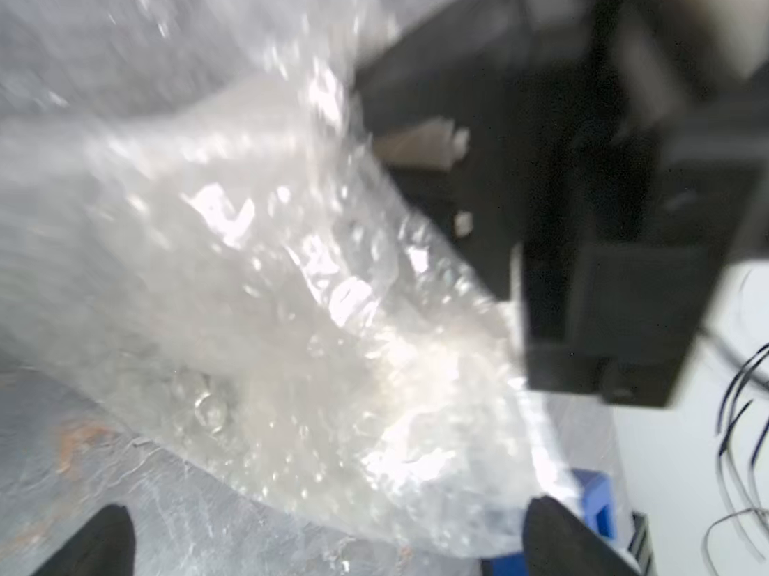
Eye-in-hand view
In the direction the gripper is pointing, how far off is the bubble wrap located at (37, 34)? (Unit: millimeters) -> 97 mm
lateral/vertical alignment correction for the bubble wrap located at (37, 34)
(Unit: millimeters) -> Left 90 mm, up 77 mm
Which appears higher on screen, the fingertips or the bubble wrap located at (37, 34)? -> The bubble wrap located at (37, 34)
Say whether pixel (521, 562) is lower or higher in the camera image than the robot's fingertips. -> Lower
